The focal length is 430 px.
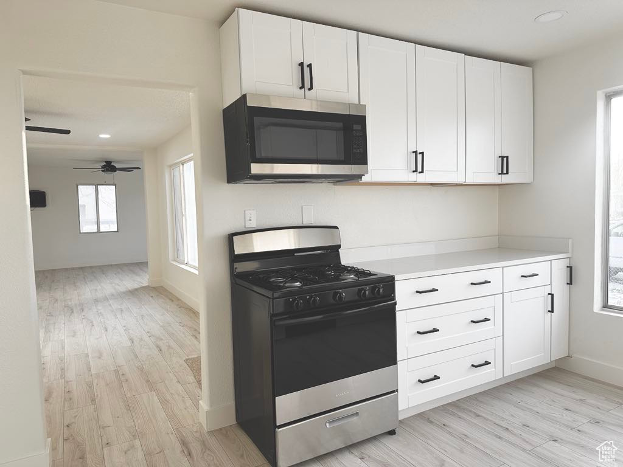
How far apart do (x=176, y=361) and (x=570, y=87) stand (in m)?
3.97

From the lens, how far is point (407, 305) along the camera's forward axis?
2.53 metres

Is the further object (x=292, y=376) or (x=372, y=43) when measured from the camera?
(x=372, y=43)

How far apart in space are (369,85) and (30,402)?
2.60m

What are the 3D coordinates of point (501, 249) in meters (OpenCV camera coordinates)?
(1.67, 0.14, 3.75)

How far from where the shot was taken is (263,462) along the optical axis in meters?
2.26

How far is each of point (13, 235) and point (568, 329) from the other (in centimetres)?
379

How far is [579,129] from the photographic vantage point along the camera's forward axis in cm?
324

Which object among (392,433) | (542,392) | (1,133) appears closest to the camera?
(1,133)

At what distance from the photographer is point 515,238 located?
3.74 m

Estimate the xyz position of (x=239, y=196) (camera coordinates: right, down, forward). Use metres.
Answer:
(-0.45, -0.23, 2.64)

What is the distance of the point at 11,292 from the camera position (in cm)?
214

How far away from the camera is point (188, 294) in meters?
6.08

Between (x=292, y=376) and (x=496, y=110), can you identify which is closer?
(x=292, y=376)

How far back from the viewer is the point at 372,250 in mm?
3139

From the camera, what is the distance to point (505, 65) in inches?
132

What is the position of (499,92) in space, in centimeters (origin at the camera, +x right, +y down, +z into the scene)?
(147, -111, 334)

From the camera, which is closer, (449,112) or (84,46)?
(84,46)

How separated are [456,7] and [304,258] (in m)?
1.75

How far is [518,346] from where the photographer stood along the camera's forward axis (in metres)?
3.04

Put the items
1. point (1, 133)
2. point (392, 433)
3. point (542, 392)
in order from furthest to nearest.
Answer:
point (542, 392)
point (392, 433)
point (1, 133)

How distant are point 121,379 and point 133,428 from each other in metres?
0.94

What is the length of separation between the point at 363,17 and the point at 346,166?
36.1 inches
